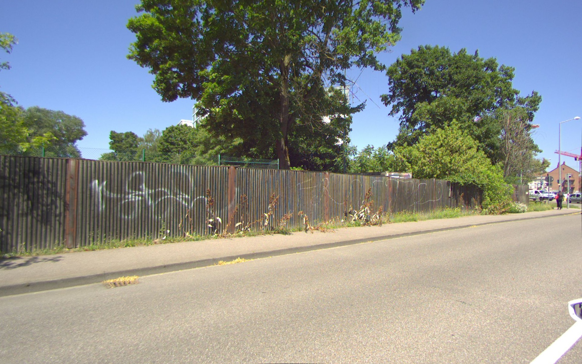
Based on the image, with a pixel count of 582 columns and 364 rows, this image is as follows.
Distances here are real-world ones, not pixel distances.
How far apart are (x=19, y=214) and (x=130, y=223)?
216cm

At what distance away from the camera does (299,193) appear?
10.9 meters

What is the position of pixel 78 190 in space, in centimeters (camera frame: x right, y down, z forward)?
(-507, 14, 707)

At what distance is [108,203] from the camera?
7.41 meters

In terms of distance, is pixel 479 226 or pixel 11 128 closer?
pixel 11 128

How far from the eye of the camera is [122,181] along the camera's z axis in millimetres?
7629

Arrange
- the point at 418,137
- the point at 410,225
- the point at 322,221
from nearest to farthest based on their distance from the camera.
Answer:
the point at 322,221 < the point at 410,225 < the point at 418,137

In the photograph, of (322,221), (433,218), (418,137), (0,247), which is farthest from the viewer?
(418,137)

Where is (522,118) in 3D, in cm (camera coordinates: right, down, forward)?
(1955, -539, 2551)

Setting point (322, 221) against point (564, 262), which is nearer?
point (564, 262)

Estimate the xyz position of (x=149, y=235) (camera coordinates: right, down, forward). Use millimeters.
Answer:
(-3825, 1304, 7930)

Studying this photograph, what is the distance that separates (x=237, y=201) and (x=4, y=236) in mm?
5372

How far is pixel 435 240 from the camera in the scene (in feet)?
30.4

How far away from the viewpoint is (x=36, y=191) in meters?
6.64

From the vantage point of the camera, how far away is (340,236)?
910 cm

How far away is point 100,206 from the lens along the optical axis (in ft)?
24.0

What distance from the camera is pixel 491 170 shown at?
65.9 ft

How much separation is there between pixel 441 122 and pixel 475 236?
16962mm

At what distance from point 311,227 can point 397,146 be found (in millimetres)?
18670

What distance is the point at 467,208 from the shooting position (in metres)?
19.1

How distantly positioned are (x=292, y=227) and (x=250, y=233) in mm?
1880

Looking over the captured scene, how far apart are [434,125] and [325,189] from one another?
19.9 m

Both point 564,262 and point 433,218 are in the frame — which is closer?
point 564,262
